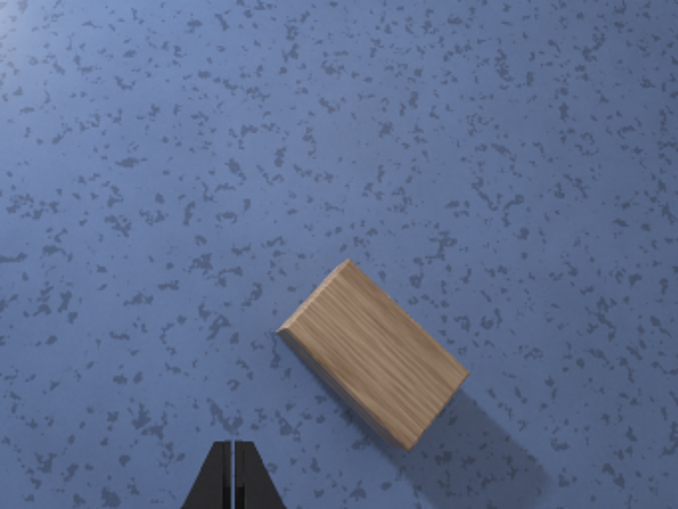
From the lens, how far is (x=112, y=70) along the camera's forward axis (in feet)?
0.764

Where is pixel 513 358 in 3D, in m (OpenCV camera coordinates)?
(0.073, 0.045, 0.255)

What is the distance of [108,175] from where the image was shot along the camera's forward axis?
222mm

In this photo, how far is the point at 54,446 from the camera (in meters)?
0.195

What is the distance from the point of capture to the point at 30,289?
0.204 m

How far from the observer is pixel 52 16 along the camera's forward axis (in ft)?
0.756

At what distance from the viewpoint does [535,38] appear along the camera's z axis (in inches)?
11.80

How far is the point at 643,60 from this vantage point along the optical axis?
314 mm

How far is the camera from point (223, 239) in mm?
231

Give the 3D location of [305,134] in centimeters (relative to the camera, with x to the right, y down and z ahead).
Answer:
(-1.8, -5.9, 25.2)
